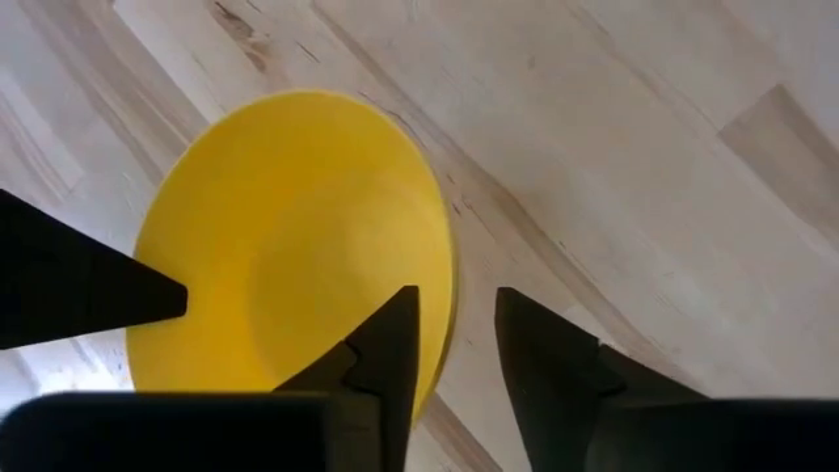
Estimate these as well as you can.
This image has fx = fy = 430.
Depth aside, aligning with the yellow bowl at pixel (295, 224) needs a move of 6.1 centimetres to the left and 0.4 centimetres up.
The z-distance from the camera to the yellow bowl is 16.9 centimetres.
